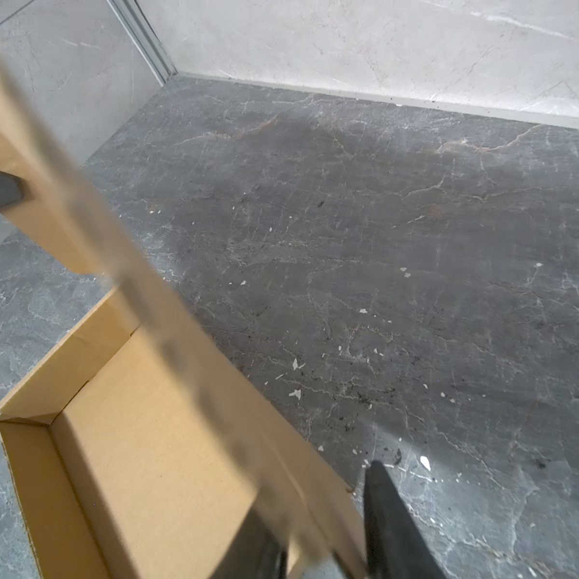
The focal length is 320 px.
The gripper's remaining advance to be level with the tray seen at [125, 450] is one hundred twenty-eight millimetres.
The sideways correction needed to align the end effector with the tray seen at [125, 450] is one hundred seventy-seven millimetres left.
